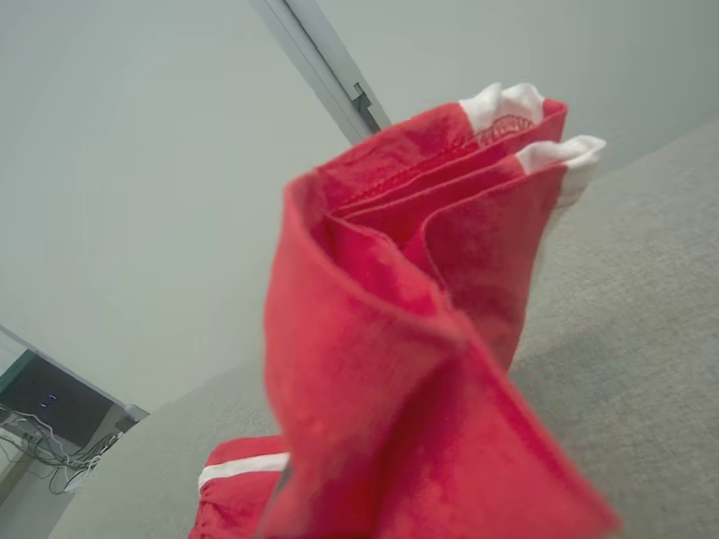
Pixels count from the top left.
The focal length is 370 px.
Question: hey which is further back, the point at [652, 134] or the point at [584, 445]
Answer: point at [652, 134]

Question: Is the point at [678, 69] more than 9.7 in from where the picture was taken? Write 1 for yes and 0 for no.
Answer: 1

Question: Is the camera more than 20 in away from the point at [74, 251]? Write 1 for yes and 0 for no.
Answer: 1

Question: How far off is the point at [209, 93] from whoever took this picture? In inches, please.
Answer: 22.7

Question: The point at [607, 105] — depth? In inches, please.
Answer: 20.9

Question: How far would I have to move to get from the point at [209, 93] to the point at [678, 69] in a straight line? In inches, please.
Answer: 25.9

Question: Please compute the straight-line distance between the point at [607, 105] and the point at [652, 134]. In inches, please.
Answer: 3.4

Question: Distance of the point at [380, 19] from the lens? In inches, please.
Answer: 19.9

